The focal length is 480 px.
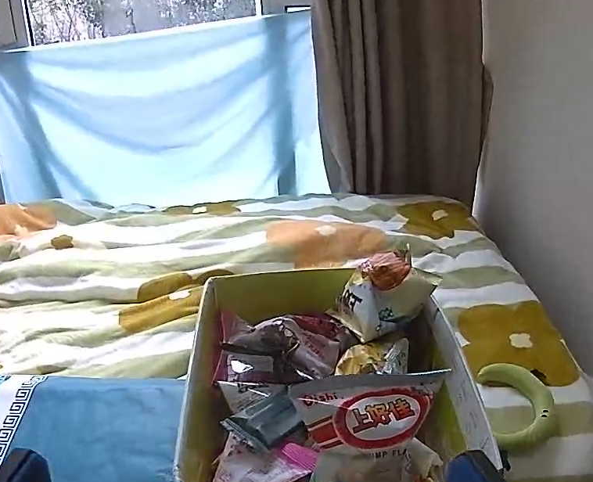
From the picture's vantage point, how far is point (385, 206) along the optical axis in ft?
4.783

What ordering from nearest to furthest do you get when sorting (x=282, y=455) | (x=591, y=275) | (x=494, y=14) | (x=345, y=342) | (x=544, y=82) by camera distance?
(x=282, y=455), (x=345, y=342), (x=591, y=275), (x=544, y=82), (x=494, y=14)

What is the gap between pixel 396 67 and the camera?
143.6 cm

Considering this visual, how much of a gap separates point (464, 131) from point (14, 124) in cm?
158.3

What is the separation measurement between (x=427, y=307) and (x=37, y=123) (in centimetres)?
157.4

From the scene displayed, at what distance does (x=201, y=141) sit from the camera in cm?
166.1

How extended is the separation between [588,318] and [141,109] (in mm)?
1495

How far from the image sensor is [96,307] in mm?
1021

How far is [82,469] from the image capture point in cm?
45.5

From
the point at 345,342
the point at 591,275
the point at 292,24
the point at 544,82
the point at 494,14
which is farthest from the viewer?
the point at 292,24

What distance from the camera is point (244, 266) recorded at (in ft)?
3.689

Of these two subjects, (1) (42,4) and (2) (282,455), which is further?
(1) (42,4)

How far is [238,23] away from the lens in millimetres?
1515

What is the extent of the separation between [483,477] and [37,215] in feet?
5.057

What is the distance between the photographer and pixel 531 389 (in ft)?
2.432

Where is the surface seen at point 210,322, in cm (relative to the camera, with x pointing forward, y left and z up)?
(50.0, 9.1, -8.6)

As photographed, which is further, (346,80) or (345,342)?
(346,80)

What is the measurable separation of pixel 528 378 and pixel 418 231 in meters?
0.617

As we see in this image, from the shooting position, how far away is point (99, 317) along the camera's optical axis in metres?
0.984

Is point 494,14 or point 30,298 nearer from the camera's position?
point 30,298

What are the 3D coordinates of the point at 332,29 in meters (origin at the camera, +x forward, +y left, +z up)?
(1.346, -0.117, 0.635)

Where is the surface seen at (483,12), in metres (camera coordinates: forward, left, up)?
(1.358, -0.611, 0.755)

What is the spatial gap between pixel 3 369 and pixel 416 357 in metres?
0.817
